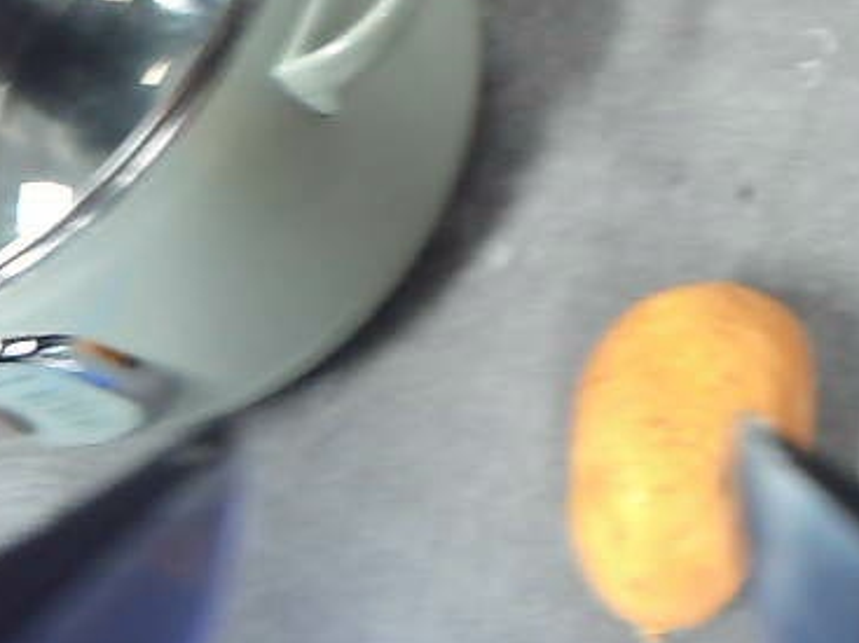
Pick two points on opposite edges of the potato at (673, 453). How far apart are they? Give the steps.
Real size ~ 9.2 cm
Edge pixels: (602, 600), (754, 290)
Apparent size = sqrt((754 - 602)**2 + (600 - 290)**2) = 345 px
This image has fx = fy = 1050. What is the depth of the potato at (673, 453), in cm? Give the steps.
Distance = focal length * real size / apparent size = 1050 * 9.2 / 345 = 28.0 cm
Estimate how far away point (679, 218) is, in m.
0.348
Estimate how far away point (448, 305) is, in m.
0.374
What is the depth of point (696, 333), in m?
0.280
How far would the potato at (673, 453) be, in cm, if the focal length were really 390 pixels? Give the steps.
Distance = focal length * real size / apparent size = 390 * 9.2 / 345 = 10.4 cm
